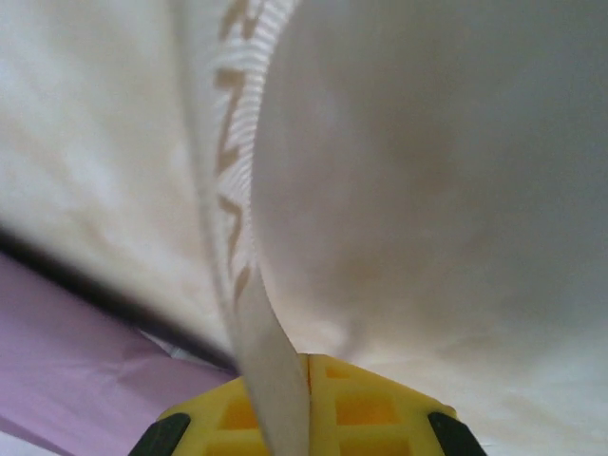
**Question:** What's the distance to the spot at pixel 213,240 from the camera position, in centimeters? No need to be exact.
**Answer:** 9 cm

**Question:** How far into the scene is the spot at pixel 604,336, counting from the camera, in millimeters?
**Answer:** 63 mm

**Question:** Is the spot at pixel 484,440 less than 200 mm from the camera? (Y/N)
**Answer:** Y

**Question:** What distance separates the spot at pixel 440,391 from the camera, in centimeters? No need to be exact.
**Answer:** 11 cm

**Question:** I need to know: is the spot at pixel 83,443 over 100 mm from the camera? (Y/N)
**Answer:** Y

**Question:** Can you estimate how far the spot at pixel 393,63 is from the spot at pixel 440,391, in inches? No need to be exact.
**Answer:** 4 in

